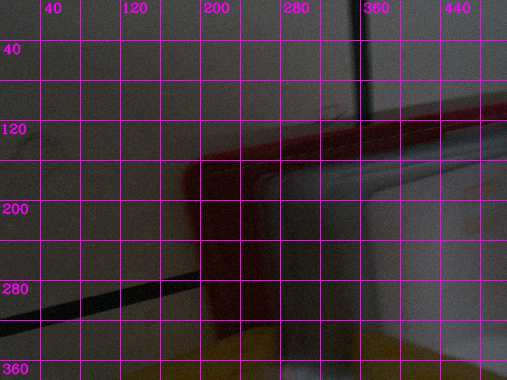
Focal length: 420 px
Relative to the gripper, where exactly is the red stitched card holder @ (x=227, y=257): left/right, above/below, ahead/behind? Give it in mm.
left: 18 mm, then up: 24 mm, then forward: 1 mm
